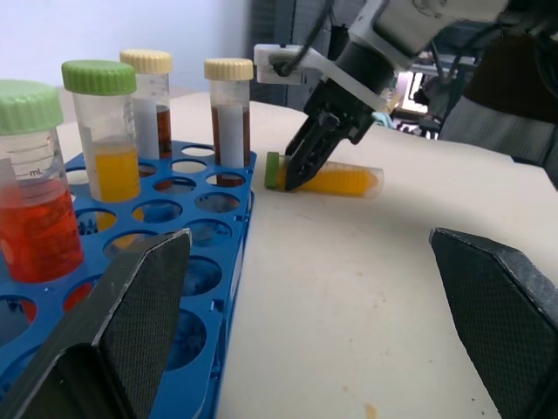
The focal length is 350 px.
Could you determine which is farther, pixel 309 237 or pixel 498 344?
pixel 309 237

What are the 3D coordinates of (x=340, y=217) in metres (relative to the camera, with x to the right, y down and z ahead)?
(0.055, 0.007, 0.302)

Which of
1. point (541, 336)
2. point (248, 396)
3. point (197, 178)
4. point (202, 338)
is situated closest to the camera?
point (541, 336)

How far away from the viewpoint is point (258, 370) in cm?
16.4

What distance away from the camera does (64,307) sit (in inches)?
5.37

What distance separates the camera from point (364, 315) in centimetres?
20.3

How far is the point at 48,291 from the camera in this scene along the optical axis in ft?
0.452

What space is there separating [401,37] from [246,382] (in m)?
0.263

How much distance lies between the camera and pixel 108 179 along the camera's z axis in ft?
0.650

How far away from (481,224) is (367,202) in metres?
0.108

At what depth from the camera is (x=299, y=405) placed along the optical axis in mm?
151

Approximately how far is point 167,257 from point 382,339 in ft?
0.480

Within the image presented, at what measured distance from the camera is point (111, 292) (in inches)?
2.49

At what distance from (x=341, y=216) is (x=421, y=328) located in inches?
5.00

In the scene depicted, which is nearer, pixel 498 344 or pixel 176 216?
pixel 498 344

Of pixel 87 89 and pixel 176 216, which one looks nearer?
pixel 87 89

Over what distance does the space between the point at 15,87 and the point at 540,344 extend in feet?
0.537

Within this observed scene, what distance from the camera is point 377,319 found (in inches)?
7.88

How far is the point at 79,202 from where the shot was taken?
0.200 metres

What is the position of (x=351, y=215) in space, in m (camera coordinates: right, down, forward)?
(0.066, 0.005, 0.307)

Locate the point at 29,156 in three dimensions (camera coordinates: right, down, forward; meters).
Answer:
(-0.088, -0.019, 0.122)

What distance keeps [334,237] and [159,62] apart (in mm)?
182

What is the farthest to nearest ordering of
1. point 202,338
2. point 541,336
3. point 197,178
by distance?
point 197,178
point 202,338
point 541,336
